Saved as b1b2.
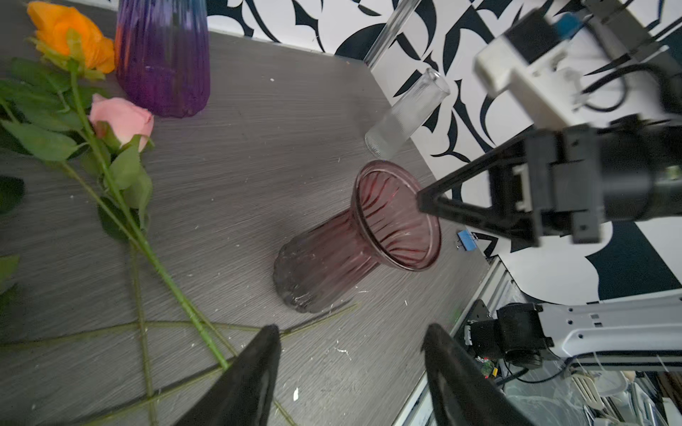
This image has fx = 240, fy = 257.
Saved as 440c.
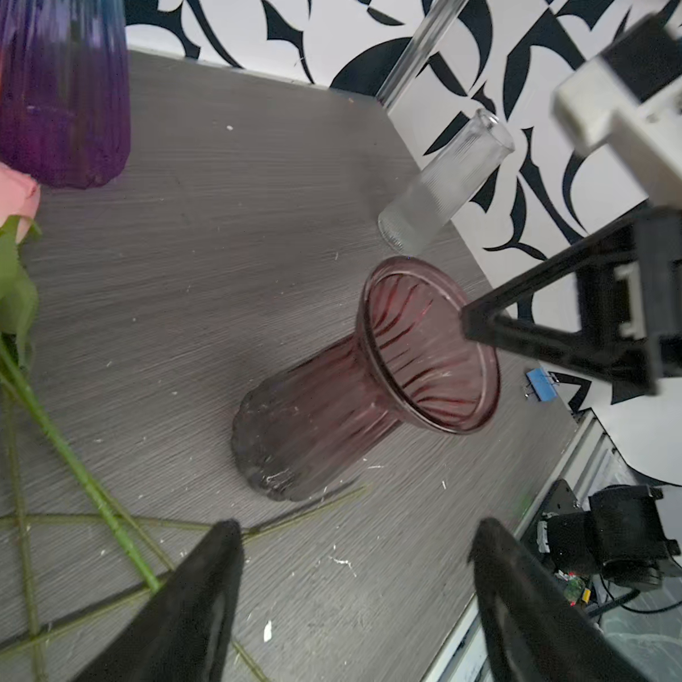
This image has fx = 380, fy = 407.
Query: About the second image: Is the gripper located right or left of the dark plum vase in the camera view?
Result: right
